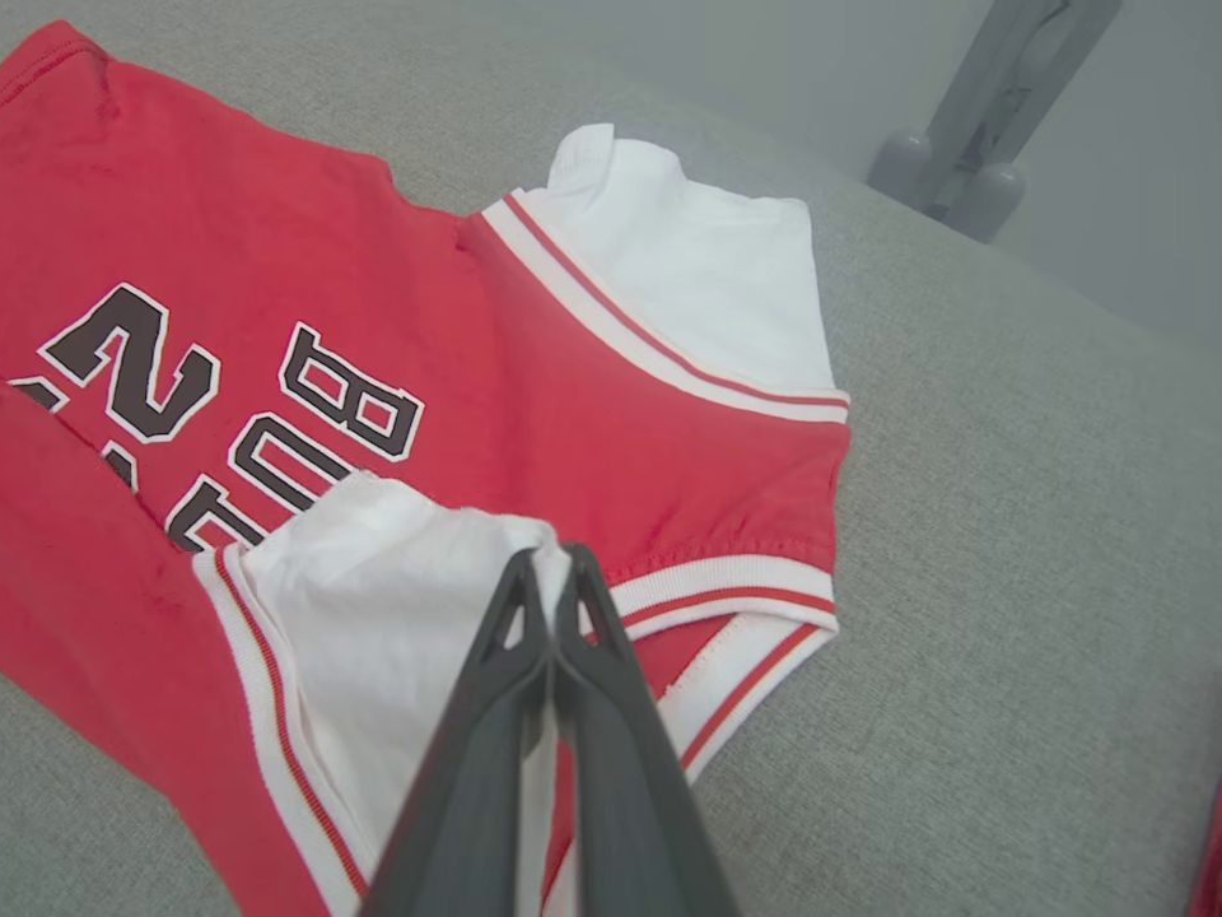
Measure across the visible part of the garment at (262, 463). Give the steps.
Real span ≈ 27.5 cm
Endpoints: (38, 697), (588, 127)
Span in pixels = √((588 − 38)² + (697 − 127)²) = 792 px
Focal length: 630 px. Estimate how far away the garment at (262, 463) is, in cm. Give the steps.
Depth = focal length × real span ÷ span in pixels = 630 × 27.5 ÷ 792 = 21.9 cm
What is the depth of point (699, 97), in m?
0.555
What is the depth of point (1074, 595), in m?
0.197
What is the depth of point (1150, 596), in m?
0.199
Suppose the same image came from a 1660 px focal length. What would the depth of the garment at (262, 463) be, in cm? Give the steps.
Depth = focal length × real span ÷ span in pixels = 1660 × 27.5 ÷ 792 = 57.6 cm
